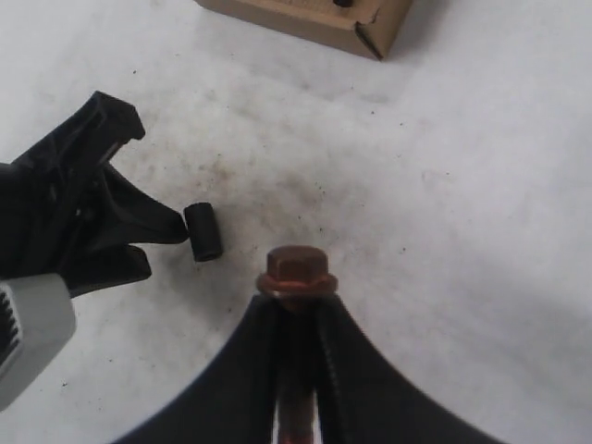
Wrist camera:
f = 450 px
**Please report the distance between the lens and the spot at 93,177. A rough figure will do.**
20 cm

**Estimate depth: the spot at 476,402. A rough figure will do.**
21 cm

**Q: distance between the spot at 421,113 and the spot at 476,402? A rough figure will do.**
14 cm

**Compare the spot at 319,50 with the spot at 251,426: which one is closer to the camera?**
the spot at 251,426

**Depth reading at the spot at 421,113? A rough figure will do.**
24 cm

**What's the distance from my viewpoint to the spot at 214,30? A rough figure will do.**
32 cm

